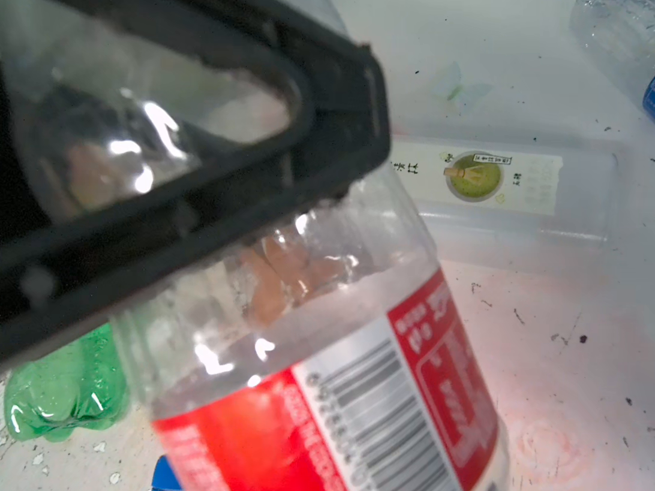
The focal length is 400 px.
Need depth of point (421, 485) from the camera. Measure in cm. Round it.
6cm
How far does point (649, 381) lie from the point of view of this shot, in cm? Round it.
21cm
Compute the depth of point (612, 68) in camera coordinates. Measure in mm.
271mm
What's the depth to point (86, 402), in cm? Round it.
25cm
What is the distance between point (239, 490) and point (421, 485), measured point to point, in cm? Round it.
3cm
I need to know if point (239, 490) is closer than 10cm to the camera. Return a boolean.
True
